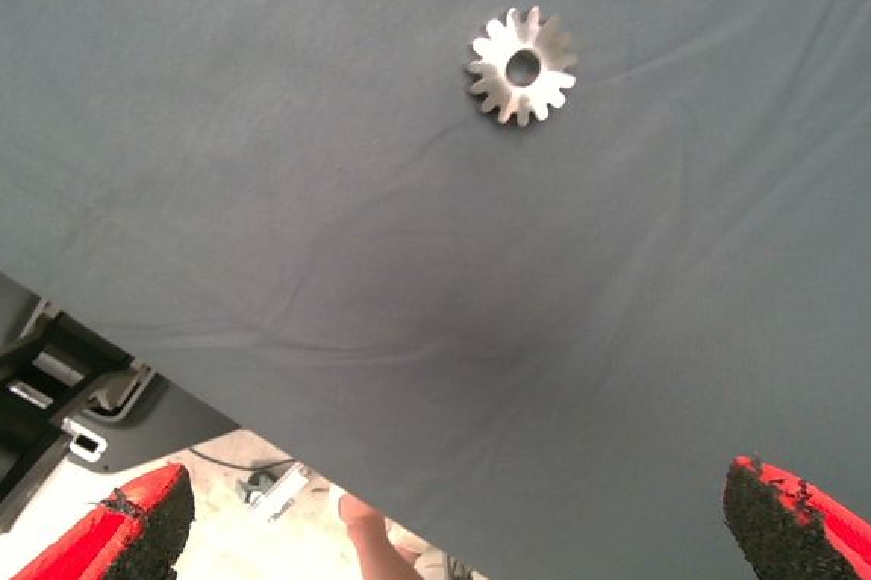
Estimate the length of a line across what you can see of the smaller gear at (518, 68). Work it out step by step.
Real size ≈ 5.0 cm
Endpoints: (474, 95), (571, 37)
Apparent size = √((571 − 474)² + (95 − 37)²) = 113 px
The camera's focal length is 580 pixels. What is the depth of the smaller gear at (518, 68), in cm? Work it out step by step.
Depth = focal length × real size ÷ apparent size = 580 × 5.0 ÷ 113 = 25.7 cm
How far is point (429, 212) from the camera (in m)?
0.314
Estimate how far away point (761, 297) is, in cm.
33.9
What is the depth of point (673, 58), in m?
0.286
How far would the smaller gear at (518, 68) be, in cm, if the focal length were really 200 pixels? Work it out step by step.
Depth = focal length × real size ÷ apparent size = 200 × 5.0 ÷ 113 = 8.8 cm
